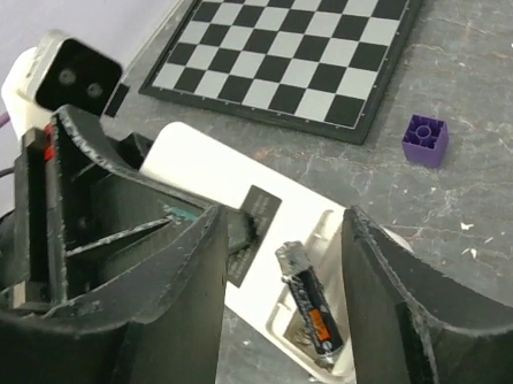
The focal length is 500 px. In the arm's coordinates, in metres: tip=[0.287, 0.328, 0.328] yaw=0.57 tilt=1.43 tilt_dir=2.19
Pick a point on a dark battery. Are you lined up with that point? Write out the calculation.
Dark battery: at (300, 278)
Where the gripper would land if lowered straight down: (312, 247)
Error right in the image ~ -0.002 m
Error up in the image ~ -0.013 m
Image right, in the arm's axes = (cos(yaw), sin(yaw)) = (cos(0.57), sin(0.57)) = (0.842, 0.540)
Image up, in the arm's axes = (-sin(yaw), cos(yaw)) = (-0.540, 0.842)
Move = error right * image right + error up * image up = -0.002 * (0.842, 0.540) + (-0.013) * (-0.540, 0.842) = (0.005, -0.012) m
New position = tip + move = (0.287, 0.328) + (0.005, -0.012) = (0.292, 0.316) m
Length of the move = sqrt(0.005**2 + (-0.012)**2) = 0.013 m
Lined up (within 0.02 m)? 0.013 < 0.02, so yes
